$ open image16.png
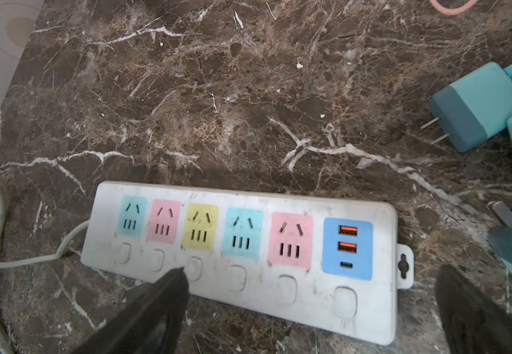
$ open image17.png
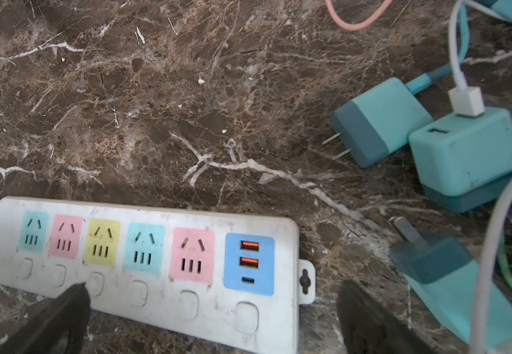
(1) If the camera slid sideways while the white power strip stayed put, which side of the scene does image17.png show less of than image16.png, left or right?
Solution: Left.
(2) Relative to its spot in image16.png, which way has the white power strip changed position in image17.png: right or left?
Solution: Left.
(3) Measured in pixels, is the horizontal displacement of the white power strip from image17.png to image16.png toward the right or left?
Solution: Right.
